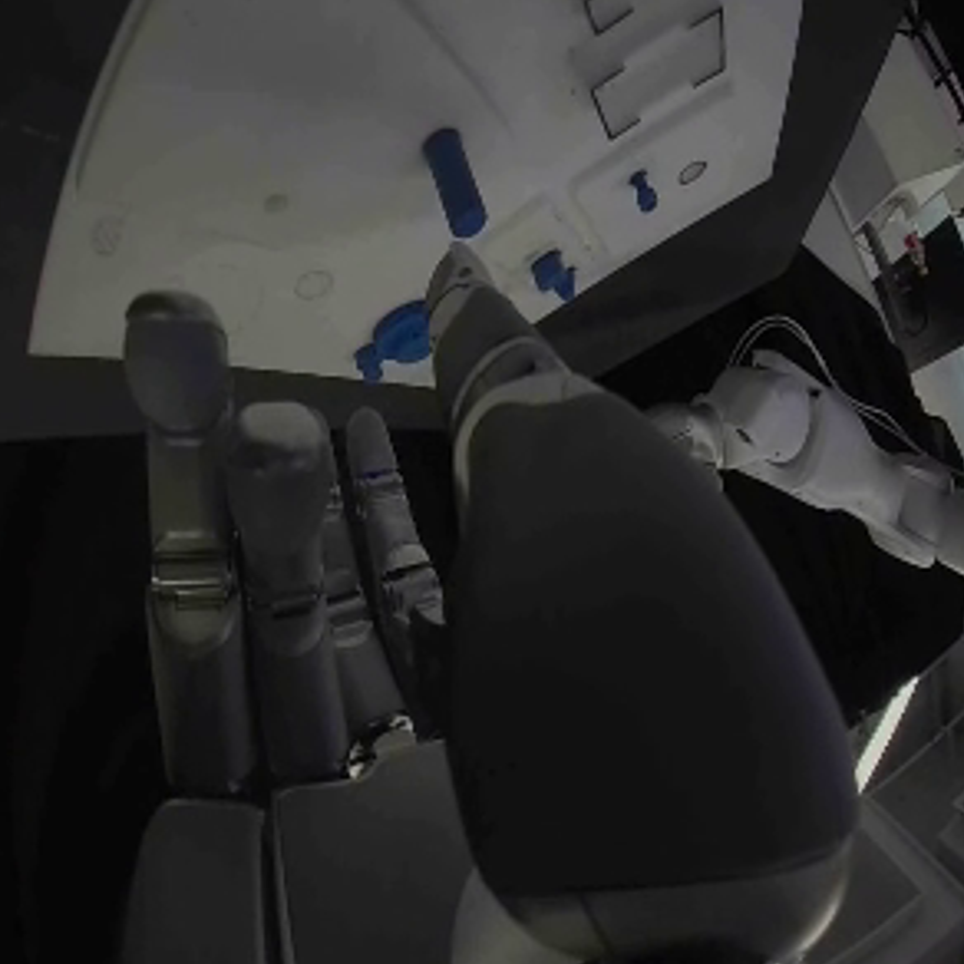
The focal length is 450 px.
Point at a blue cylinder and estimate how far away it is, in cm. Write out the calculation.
Position in the image: (444, 150)
Edge pixels: (438, 134), (474, 237)
Size in pixels = √((474 − 438)² + (237 − 134)²) = 109 px
Actual size ≈ 3.9 cm
Distance from the camera = focal length × actual size / size in pixels = 450 × 3.9 / 109 = 16.1 cm
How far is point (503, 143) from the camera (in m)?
0.189
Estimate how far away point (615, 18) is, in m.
0.134
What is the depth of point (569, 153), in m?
0.217
